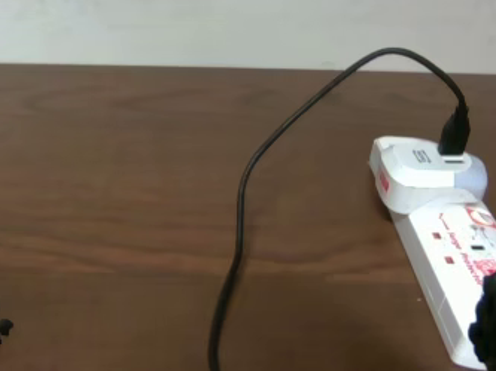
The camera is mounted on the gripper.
> From this vantage point, how far off is the black plug (cm)? Digits only.
32.3
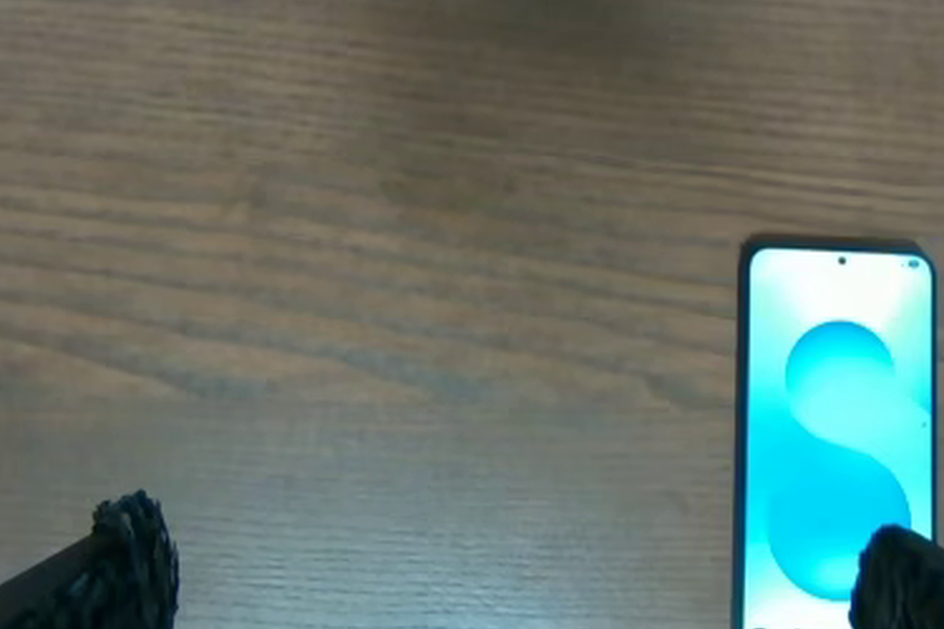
> From this vantage point, how far off is the phone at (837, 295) (cm)? Digits only.
30.6
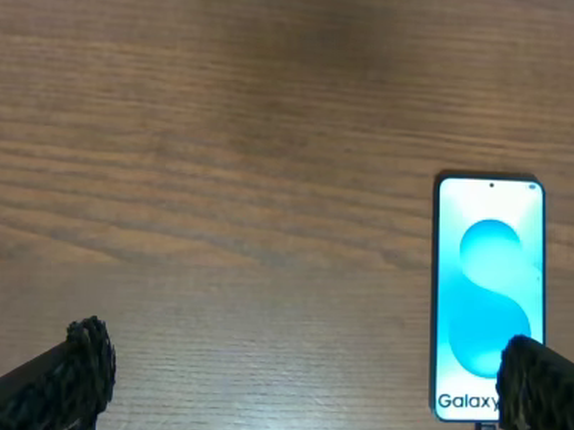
> From this vantage point, how far off is the phone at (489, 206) (cm)? Digits only.
30.5
